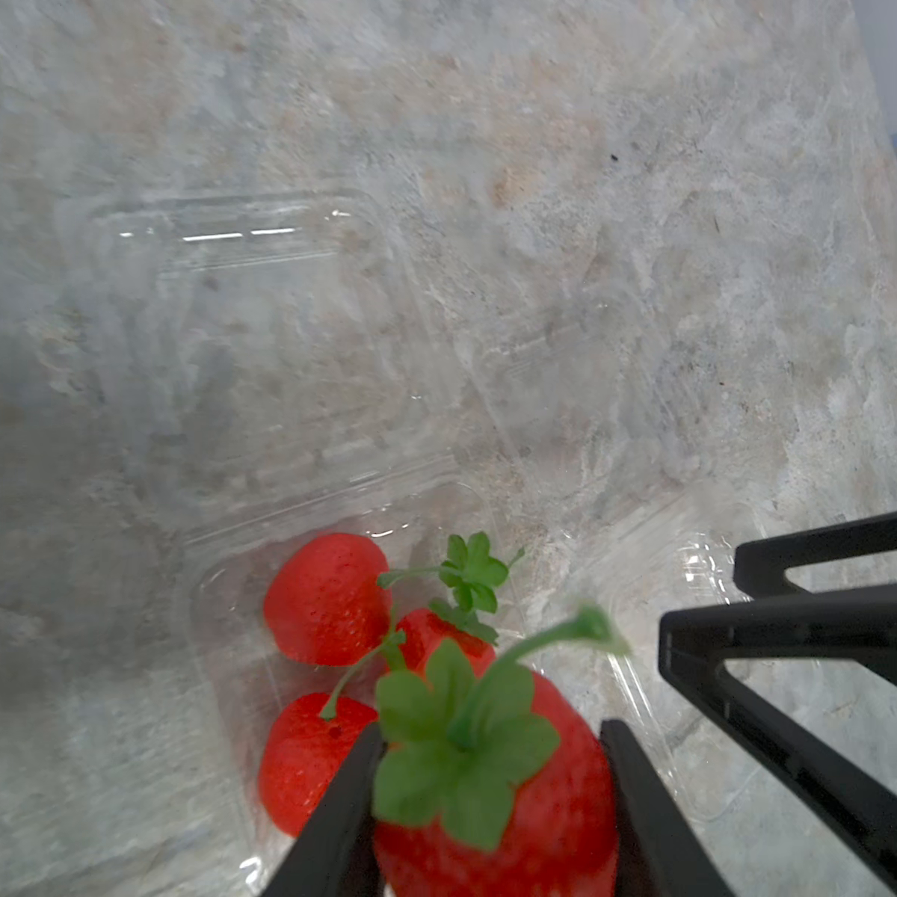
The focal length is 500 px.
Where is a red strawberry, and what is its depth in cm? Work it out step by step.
Pixel: (328, 605)
Endpoints: (264, 599), (389, 599)
Size in pixels = 389 - 264 = 125 px
Actual size ≈ 3.9 cm
Depth = focal length · actual size / size in pixels = 500 · 3.9 / 125 = 15.6 cm
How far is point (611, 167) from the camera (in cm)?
27.3
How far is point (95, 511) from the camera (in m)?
0.157
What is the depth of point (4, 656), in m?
0.143
